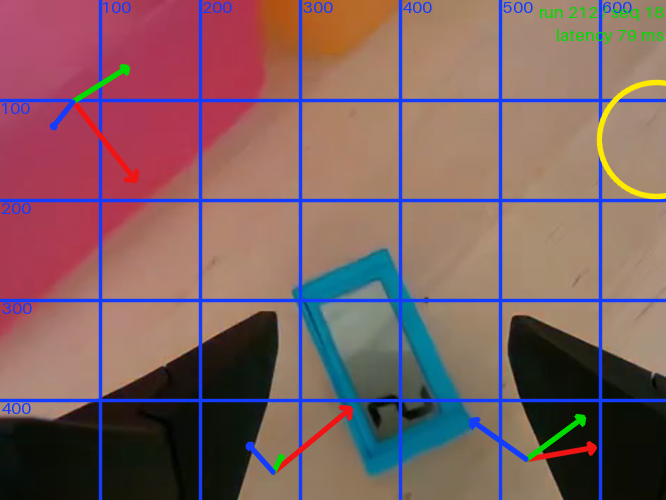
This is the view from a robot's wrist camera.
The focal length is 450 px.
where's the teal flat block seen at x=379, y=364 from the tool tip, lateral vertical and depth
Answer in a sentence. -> The hand-frame displacement from the fingertips to the teal flat block seen at x=379, y=364 is 0.0in to the left, 1.1in down and 1.2in forward.
